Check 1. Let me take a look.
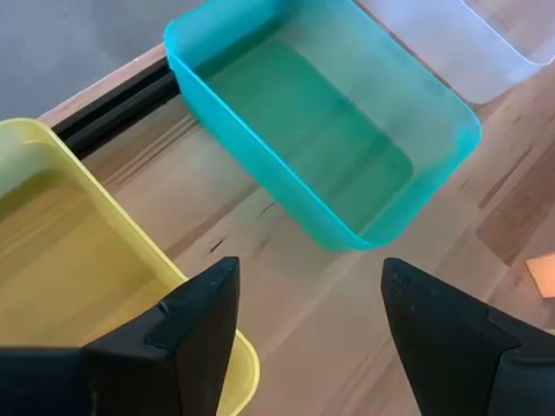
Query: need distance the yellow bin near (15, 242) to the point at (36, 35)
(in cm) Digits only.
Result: 111.8
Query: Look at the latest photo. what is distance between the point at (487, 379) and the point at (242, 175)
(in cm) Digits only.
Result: 22.8
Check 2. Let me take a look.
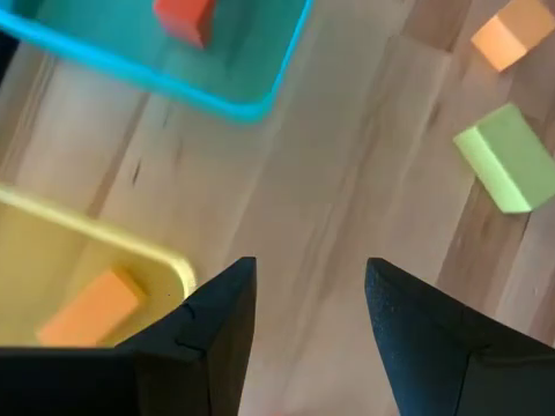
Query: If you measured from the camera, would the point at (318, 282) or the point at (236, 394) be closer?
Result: point at (236, 394)
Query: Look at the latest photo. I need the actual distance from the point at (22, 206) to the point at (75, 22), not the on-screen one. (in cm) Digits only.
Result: 12.7
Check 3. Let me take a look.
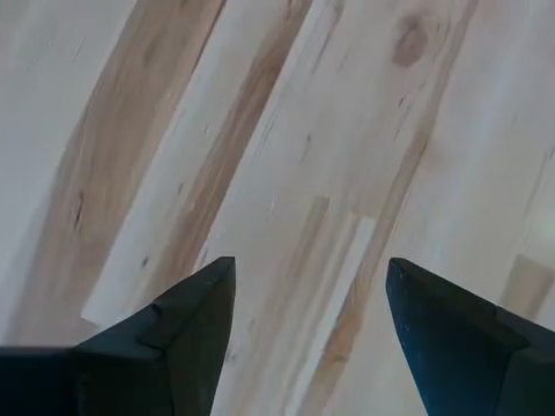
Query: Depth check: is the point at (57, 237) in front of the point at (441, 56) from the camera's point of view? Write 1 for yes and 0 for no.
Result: 1
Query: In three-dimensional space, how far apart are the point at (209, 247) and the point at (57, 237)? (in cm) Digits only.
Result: 8.0
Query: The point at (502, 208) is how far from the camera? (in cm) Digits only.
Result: 23.2
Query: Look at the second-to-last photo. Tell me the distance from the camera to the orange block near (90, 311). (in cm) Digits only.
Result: 22.7
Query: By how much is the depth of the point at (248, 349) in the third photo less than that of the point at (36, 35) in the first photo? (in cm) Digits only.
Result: 86.5
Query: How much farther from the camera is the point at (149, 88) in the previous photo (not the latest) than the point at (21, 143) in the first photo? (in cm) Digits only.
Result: 4.5
